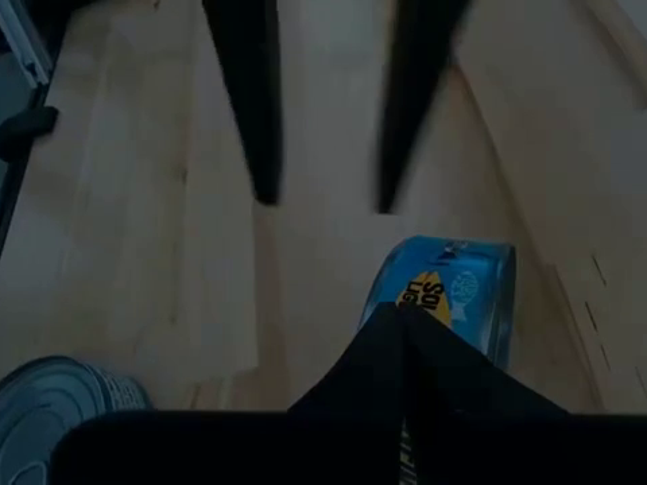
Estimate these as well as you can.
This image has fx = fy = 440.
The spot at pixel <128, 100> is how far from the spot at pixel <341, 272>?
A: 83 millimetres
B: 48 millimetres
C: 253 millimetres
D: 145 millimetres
C
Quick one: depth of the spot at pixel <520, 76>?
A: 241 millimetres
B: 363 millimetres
A
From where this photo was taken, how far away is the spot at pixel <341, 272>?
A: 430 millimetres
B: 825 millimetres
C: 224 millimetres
C
